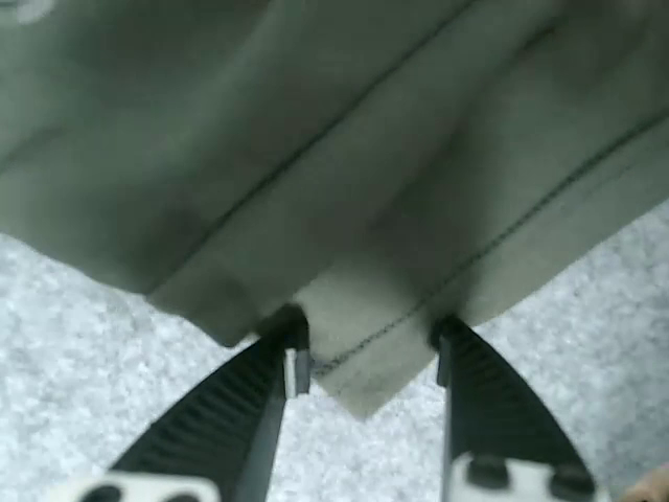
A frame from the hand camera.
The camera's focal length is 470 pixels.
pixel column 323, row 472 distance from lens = 15.8 cm.
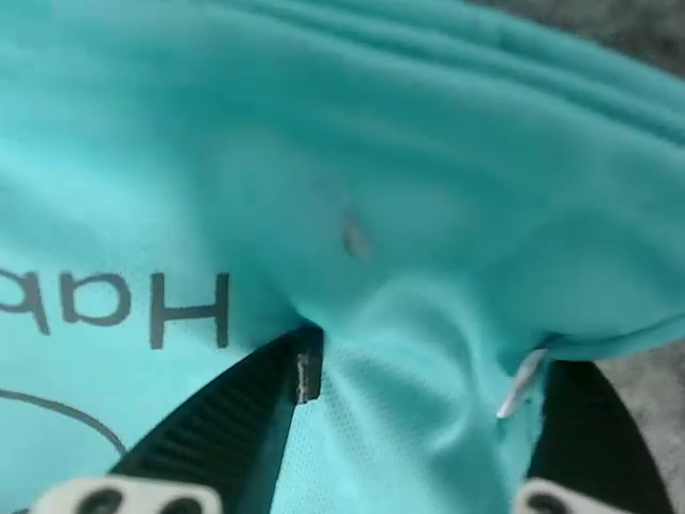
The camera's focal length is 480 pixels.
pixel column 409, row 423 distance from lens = 12.7 cm.
